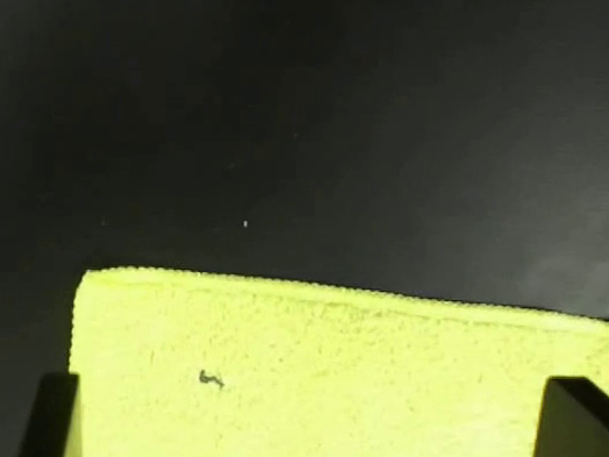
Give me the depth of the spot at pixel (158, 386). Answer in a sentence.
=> The camera is 27.3 centimetres from the spot at pixel (158, 386).
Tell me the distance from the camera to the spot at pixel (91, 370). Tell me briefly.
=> Maybe 26.8 centimetres.
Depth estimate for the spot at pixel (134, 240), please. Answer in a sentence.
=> It's about 26.8 centimetres away.
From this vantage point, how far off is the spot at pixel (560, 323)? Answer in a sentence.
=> That's 30.3 centimetres.
